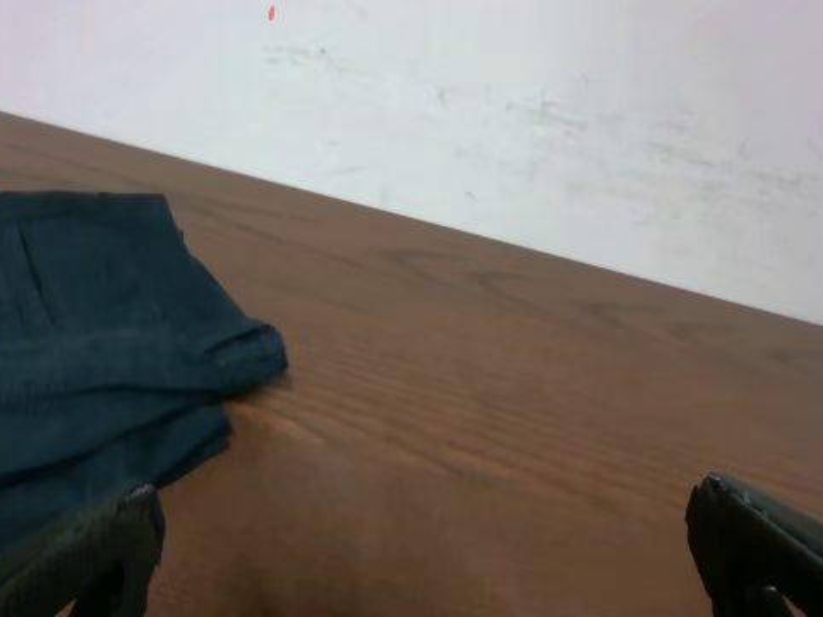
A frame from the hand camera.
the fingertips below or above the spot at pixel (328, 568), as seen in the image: above
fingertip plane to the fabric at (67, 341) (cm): 16.4
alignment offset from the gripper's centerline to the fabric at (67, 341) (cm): left: 17.5; down: 6.1
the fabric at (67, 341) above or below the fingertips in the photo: above
